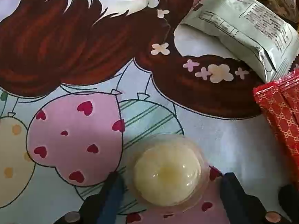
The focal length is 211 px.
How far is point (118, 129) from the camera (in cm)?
12.2
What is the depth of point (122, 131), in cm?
12.2
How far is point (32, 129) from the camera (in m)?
0.11
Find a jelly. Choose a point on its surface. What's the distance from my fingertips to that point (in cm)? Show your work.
Where the fingertips would meet: pixel (170, 178), depth ≈ 13.1 cm
Jelly: pixel (167, 174), depth ≈ 9.4 cm
Forward = object depth − fingertip depth = 9.4 − 13.1 = -3.7 cm
Right of the fingertips ≈ -0.1 cm
Down from the fingertips ≈ -1.2 cm
Total distance = √(forward² + right² + down²) = √((-3.7)² + (-0.1)² + (-1.2)²) = 3.9 cm
